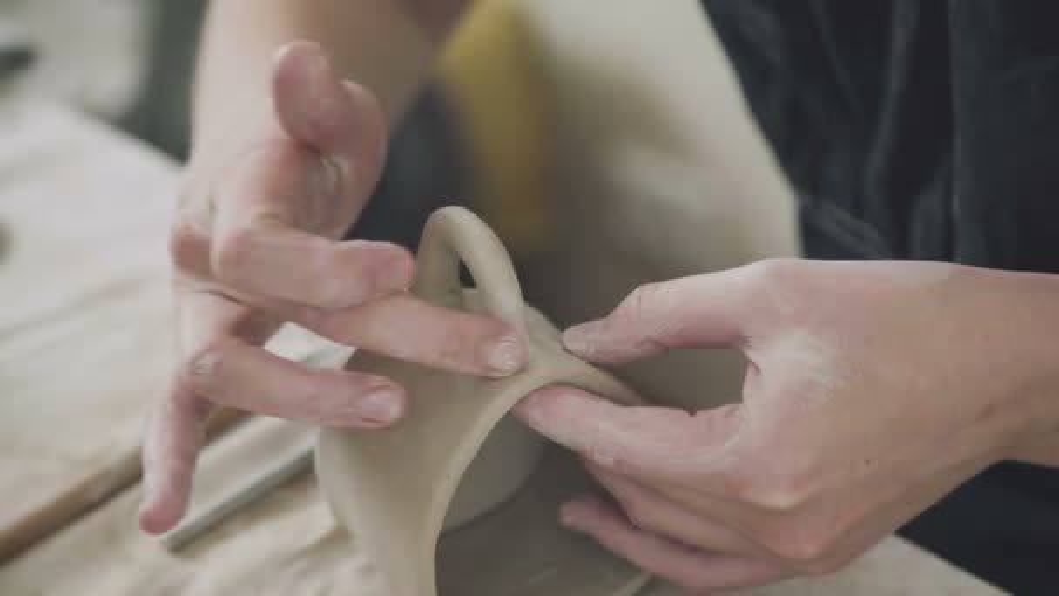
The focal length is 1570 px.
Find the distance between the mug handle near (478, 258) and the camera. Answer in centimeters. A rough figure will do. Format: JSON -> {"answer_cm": 47}
